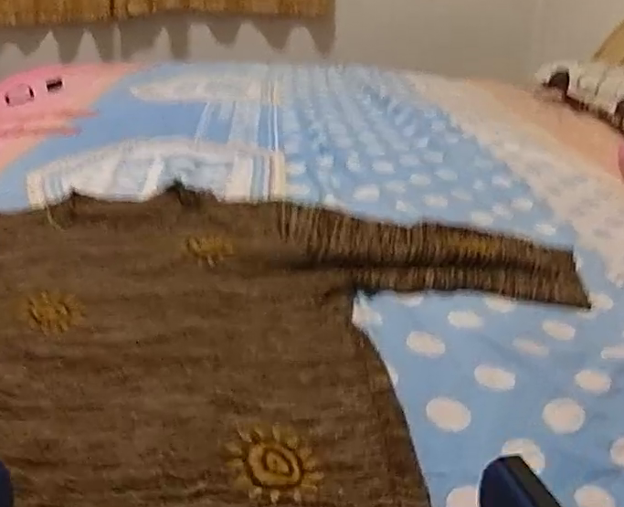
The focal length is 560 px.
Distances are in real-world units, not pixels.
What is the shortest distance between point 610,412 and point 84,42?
246.3 centimetres

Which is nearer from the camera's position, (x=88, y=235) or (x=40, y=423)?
(x=40, y=423)

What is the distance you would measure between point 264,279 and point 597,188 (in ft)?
2.008

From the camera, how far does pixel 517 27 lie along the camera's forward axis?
233.3 centimetres

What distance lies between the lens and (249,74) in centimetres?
137.2

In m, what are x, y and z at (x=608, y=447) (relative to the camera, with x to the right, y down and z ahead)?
(0.211, 0.128, 0.336)

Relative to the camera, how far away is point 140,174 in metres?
0.695

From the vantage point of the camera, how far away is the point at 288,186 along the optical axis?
68.6 centimetres

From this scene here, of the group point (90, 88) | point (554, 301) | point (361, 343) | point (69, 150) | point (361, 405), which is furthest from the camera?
point (90, 88)

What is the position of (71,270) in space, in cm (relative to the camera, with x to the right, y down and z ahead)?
(-21.2, 1.3, 46.5)

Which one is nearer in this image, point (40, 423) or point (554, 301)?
point (40, 423)

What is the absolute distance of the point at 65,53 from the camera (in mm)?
2232

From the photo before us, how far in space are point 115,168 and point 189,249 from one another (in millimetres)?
278

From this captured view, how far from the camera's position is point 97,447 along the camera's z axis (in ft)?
0.978

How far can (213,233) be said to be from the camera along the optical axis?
0.541 m

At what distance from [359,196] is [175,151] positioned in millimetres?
287

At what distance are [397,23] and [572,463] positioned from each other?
2317mm

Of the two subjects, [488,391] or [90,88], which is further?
[90,88]

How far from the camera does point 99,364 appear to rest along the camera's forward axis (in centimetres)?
36.2

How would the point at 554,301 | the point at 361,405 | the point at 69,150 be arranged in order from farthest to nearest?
the point at 69,150 > the point at 554,301 > the point at 361,405

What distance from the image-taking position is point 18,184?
0.645m

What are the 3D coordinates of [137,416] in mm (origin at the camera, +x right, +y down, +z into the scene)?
(-107, 100, 324)

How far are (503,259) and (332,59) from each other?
2041 mm
